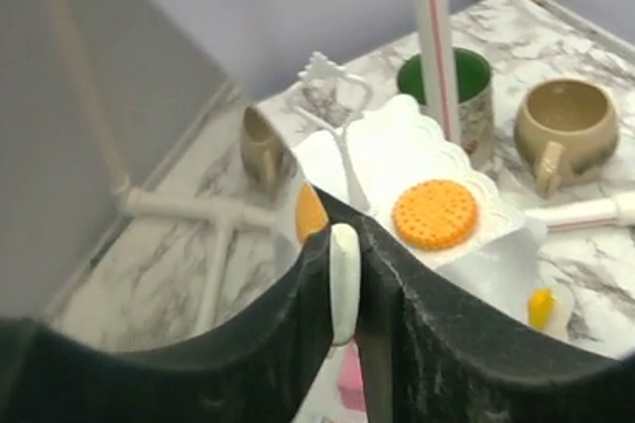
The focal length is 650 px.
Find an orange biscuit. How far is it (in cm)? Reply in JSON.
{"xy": [433, 214], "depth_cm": 38.0}
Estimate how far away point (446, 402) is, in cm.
6.8
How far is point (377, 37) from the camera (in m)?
1.003
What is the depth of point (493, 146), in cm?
75.0
